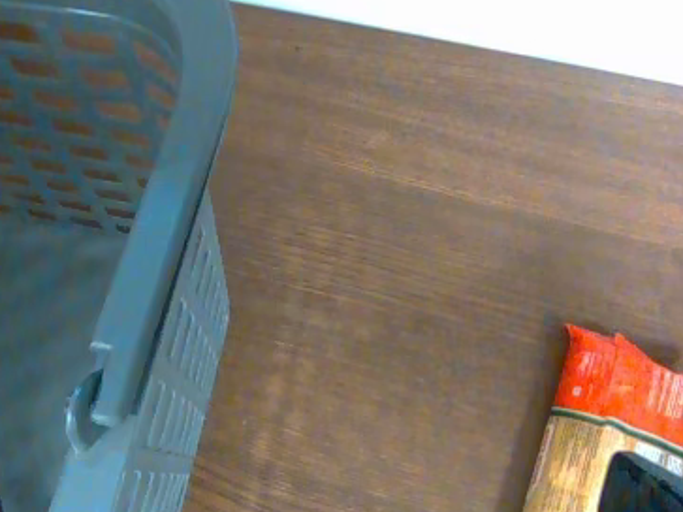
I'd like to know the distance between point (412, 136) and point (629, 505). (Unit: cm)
45.1 centimetres
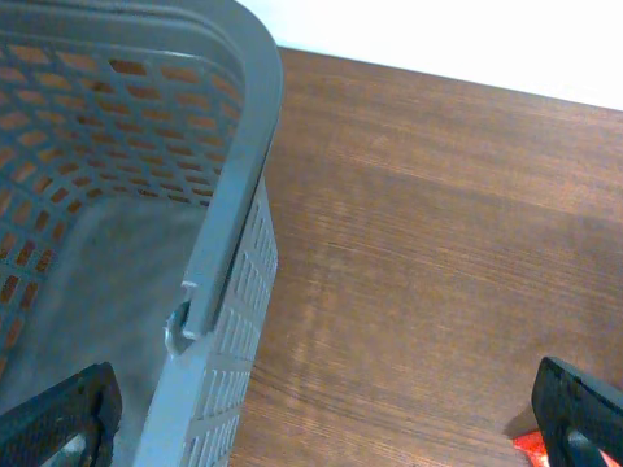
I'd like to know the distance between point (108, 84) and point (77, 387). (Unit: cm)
28.2 centimetres
